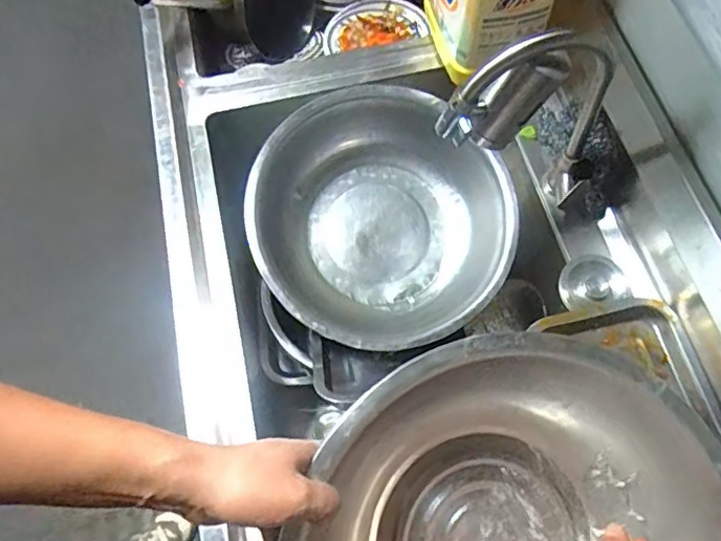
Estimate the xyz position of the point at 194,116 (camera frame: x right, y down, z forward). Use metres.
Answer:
(-0.230, -0.213, 0.831)

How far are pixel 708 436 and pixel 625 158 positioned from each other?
0.367m

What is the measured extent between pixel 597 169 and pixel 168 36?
2.143 feet

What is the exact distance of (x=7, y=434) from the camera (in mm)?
356

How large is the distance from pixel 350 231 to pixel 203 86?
29.2 cm

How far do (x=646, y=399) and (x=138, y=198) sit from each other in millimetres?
1816

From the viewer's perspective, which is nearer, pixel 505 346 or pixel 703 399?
pixel 505 346

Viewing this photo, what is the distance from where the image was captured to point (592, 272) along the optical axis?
694 millimetres

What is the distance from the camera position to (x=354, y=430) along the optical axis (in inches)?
17.59

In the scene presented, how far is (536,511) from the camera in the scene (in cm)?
55.8

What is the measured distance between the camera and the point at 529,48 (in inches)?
19.66

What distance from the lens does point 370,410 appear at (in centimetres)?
45.0

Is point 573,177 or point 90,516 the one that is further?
point 90,516

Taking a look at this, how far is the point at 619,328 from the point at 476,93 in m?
0.329

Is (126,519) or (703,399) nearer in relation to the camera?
(703,399)

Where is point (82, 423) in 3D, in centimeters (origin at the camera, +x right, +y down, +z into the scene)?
(-17.4, 9.5, 37.7)

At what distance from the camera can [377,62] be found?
863 mm

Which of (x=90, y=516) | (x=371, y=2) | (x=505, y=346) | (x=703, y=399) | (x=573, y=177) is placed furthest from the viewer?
(x=90, y=516)

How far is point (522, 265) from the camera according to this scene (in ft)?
3.058

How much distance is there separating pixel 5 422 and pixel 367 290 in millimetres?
523

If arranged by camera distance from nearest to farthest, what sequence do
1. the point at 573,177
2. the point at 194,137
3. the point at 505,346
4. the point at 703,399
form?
1. the point at 505,346
2. the point at 703,399
3. the point at 573,177
4. the point at 194,137

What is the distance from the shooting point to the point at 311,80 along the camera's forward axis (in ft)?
2.801

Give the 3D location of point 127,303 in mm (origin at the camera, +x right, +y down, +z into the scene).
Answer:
(-803, 114, 2077)
